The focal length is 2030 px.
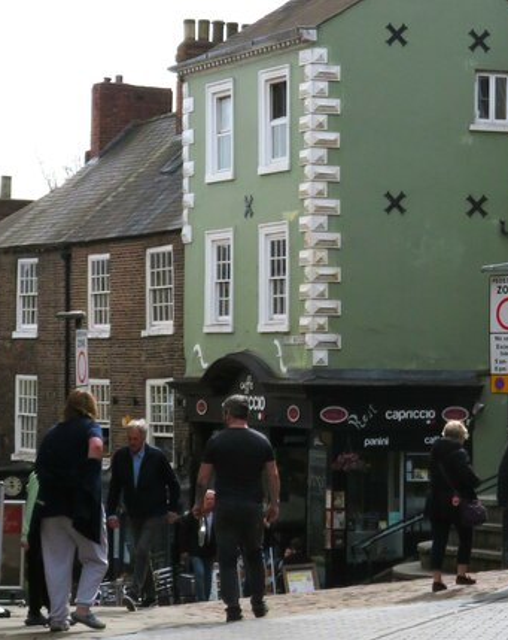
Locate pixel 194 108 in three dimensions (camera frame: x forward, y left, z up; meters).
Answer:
(42.84, 1.26, 4.46)

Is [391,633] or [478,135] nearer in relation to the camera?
[391,633]

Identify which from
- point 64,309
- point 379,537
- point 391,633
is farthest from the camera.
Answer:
point 64,309

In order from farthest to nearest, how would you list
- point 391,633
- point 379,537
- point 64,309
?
1. point 64,309
2. point 379,537
3. point 391,633

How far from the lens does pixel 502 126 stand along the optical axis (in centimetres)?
3976

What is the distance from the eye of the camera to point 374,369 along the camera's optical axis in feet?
125

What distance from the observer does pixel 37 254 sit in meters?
48.7

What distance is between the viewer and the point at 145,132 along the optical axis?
171 feet

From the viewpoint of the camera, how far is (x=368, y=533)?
37.4 meters

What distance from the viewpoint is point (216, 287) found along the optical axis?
4131 cm

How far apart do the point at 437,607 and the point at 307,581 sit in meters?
12.2

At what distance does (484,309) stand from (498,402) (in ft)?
7.03

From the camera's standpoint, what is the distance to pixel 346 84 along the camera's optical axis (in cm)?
3845

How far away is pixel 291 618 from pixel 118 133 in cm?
3769

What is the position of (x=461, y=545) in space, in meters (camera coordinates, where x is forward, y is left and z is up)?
(20.11, -2.04, -2.21)

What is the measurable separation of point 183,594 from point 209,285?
39.8 feet

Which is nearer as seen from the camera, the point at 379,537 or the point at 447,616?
the point at 447,616

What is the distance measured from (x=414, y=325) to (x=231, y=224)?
15.2 feet

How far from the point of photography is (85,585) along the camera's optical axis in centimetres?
1561

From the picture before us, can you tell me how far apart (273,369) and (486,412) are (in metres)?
4.11

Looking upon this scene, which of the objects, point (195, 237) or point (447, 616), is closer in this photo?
point (447, 616)

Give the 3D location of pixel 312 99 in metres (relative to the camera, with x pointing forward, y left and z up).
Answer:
(38.05, -1.09, 4.14)

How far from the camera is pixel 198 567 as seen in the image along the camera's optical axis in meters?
29.1
